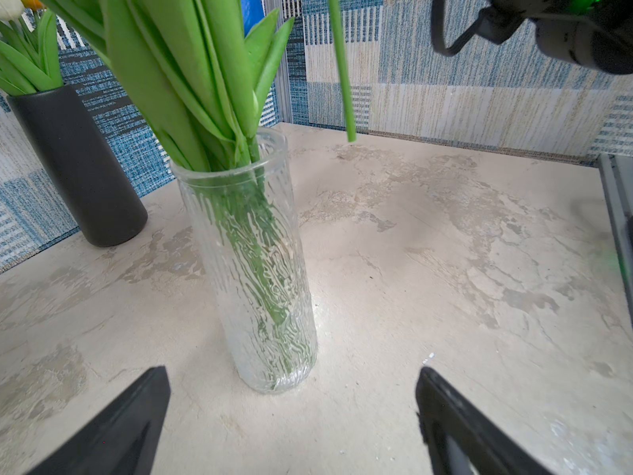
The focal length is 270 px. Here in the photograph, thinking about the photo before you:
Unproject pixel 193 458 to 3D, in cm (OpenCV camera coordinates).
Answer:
(-9.9, 16.4, 20.7)

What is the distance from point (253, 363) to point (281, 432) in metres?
0.06

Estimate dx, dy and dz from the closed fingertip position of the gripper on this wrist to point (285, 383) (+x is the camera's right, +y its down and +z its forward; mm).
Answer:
(-18, 71, 140)

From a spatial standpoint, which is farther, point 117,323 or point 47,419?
point 117,323

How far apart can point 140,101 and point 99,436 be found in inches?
4.41

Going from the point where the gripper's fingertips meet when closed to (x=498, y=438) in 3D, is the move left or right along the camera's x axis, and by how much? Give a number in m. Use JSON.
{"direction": "right", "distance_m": 0.055}

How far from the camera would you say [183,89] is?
102 mm

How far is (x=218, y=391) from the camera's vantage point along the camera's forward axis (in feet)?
0.80

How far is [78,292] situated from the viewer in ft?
1.10

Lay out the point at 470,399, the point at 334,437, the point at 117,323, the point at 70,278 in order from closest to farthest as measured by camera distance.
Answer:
1. the point at 334,437
2. the point at 470,399
3. the point at 117,323
4. the point at 70,278

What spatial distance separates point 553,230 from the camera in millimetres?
391

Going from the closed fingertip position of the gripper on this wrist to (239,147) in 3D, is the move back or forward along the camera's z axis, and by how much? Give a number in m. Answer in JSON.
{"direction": "forward", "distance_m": 0.032}

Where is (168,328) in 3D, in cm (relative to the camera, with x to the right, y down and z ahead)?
(-17.1, 9.7, 29.3)

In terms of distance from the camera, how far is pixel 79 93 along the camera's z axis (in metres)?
0.42

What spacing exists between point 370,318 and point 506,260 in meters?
0.19

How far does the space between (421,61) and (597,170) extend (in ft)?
1.20

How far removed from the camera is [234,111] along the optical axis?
0.12 meters

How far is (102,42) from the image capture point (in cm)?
9.2

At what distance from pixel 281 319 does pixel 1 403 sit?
30.3 cm

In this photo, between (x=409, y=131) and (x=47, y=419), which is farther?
(x=409, y=131)

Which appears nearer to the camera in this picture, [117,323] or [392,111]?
[117,323]

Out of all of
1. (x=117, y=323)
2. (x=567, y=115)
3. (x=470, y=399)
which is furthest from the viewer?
(x=567, y=115)

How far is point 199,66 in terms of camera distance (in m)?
0.10

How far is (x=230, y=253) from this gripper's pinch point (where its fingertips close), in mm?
80

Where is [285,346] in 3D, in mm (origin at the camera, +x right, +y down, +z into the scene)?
(-26, 79, 209)

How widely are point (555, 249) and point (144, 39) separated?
455 millimetres

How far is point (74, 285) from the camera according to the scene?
0.34 m
